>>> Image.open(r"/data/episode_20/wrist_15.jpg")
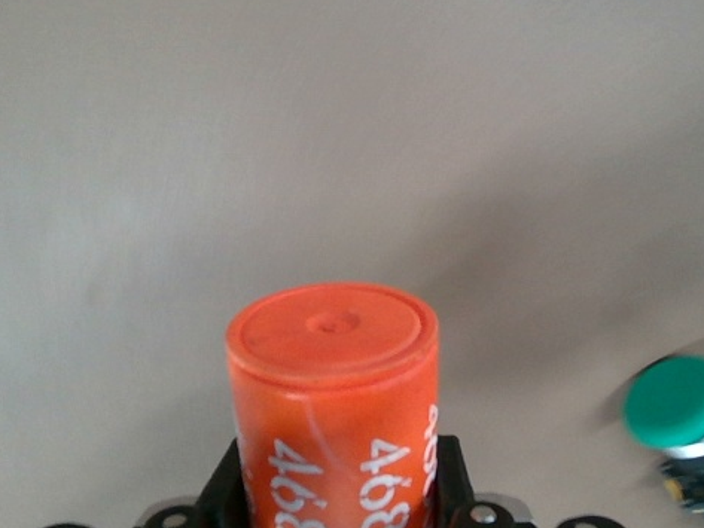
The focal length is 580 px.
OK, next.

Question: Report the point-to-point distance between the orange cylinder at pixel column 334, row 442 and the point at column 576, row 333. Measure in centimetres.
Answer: 13.0 centimetres

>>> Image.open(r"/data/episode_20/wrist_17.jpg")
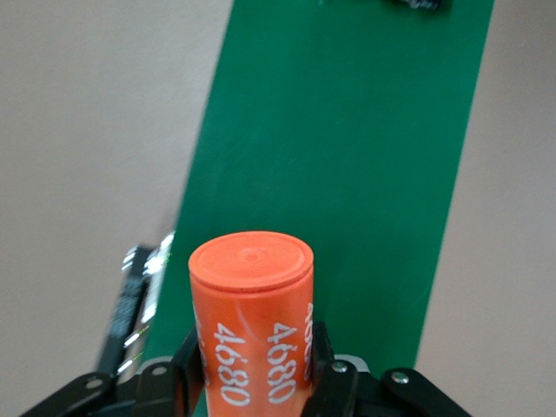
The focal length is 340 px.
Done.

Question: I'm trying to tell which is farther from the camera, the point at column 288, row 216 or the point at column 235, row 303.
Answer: the point at column 288, row 216

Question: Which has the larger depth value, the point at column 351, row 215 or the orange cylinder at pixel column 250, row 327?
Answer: the point at column 351, row 215

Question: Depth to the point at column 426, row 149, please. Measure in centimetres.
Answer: 19.2 centimetres

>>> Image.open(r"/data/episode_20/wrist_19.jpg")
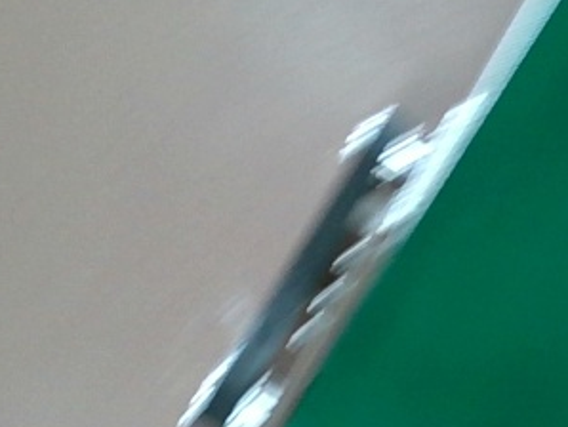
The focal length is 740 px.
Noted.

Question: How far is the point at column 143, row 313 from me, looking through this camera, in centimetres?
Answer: 30.6 centimetres

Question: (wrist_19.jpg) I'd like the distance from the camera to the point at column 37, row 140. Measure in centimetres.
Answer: 31.1 centimetres

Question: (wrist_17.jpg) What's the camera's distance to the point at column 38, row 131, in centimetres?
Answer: 23.9 centimetres

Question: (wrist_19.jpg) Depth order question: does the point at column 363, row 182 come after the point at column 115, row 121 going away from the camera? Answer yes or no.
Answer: no

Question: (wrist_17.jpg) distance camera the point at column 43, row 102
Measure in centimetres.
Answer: 24.0 centimetres

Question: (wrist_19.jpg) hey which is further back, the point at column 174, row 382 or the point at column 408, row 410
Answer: the point at column 174, row 382

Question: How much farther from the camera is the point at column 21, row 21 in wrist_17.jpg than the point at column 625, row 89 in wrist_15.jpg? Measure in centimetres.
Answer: 5.8 centimetres

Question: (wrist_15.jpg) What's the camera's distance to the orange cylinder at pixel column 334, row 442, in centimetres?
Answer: 11.3 centimetres

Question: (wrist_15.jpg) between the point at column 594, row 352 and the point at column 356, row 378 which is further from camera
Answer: the point at column 594, row 352

